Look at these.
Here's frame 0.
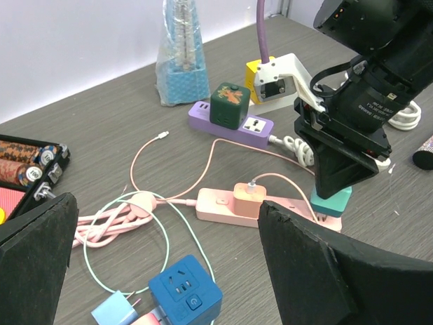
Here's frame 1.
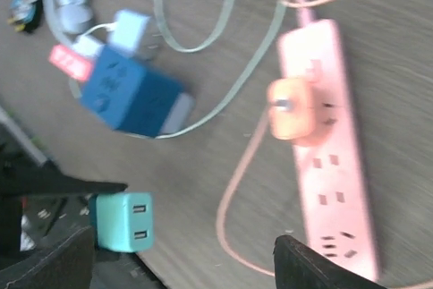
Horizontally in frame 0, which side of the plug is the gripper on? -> Right
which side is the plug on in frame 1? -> Left
